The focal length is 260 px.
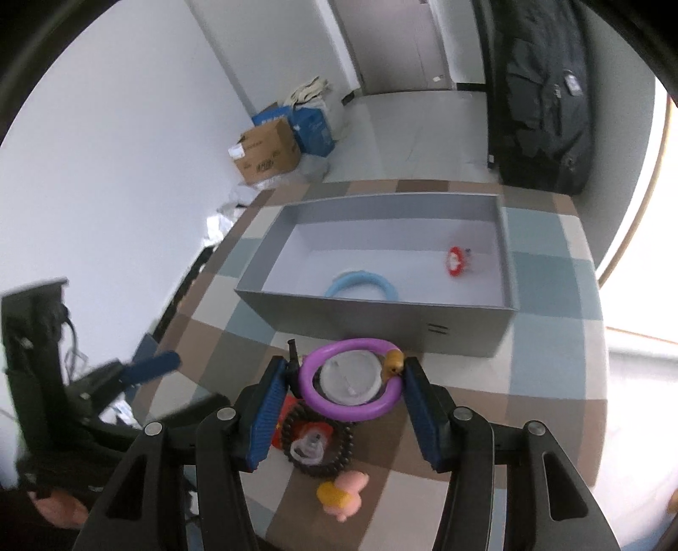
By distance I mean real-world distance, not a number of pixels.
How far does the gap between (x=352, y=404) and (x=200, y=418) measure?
0.304 feet

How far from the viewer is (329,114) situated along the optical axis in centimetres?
121.9

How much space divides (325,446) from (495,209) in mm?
198

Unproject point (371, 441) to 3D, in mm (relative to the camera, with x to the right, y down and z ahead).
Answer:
(16, 95, 150)

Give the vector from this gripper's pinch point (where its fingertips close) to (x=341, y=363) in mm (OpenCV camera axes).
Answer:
(-4, 10, 46)

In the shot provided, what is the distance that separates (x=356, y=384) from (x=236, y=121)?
134.9 cm

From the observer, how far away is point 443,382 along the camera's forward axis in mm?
158

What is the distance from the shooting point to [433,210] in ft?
0.61

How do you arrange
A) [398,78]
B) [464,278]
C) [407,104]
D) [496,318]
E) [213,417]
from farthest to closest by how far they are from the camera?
[398,78], [407,104], [464,278], [496,318], [213,417]

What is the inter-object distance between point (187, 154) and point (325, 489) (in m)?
1.20

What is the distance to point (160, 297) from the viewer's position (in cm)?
86.9

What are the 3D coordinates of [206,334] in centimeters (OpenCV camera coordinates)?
(-14.8, 4.2, 24.7)

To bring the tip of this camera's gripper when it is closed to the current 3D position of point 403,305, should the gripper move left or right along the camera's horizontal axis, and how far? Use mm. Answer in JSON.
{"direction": "right", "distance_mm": 28}

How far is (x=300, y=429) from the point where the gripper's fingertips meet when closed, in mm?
67

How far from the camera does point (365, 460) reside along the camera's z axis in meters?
0.14

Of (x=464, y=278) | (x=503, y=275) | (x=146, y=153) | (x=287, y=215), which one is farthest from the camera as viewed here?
(x=146, y=153)

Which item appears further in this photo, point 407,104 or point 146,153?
point 407,104

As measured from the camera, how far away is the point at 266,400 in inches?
3.30

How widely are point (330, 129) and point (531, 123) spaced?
1.27 metres

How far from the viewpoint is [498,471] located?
0.11 m

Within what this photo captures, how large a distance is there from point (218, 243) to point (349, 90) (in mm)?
1959

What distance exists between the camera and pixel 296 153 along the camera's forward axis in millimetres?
1062

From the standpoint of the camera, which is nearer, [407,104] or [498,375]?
[498,375]

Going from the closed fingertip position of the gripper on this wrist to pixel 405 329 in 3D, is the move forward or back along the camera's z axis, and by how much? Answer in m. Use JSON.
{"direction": "forward", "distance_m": 0.023}

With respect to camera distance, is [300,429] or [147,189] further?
[147,189]

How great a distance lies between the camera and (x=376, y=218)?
20.9cm

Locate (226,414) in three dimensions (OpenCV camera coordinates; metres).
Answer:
(-0.039, 0.039, 0.072)
